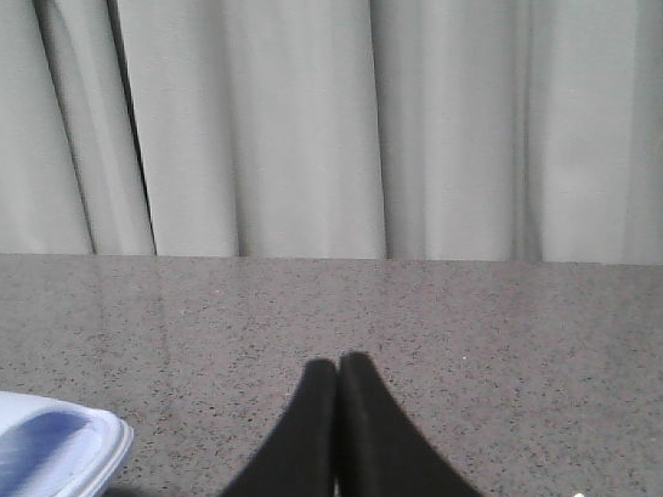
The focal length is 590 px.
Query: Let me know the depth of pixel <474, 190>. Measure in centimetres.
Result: around 61.4 cm
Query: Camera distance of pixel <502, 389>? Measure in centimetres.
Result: around 41.8 cm
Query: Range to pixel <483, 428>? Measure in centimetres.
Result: around 38.0 cm
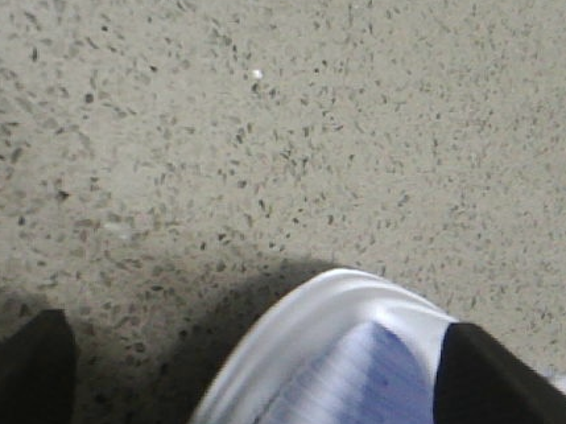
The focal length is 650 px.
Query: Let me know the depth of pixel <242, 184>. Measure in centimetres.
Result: around 16.1 cm
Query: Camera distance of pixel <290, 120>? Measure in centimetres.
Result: around 17.4 cm
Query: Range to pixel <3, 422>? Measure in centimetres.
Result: around 8.5 cm
